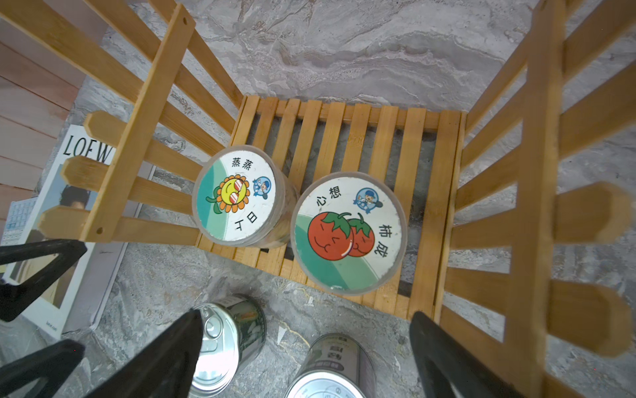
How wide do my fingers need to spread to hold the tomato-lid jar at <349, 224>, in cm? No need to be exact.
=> It measures about 8 cm.
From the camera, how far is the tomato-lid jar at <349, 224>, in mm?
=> I'd say 160 mm.
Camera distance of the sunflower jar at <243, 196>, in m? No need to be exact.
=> About 0.19 m.
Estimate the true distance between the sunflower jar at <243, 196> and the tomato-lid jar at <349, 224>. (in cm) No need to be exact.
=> My estimate is 9 cm.
